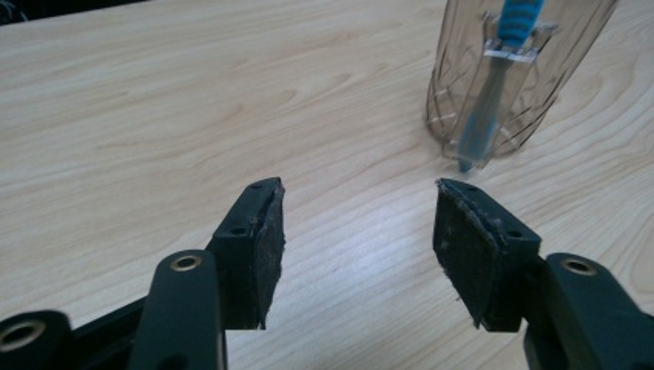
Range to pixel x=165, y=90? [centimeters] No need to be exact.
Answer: 26 centimeters
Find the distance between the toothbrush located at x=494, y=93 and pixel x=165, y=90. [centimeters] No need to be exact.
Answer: 23 centimeters
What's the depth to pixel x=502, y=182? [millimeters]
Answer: 201 millimeters
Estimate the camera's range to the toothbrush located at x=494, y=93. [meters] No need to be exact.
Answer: 0.16 meters
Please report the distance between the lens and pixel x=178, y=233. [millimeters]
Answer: 177 millimeters
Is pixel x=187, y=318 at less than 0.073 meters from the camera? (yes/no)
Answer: yes
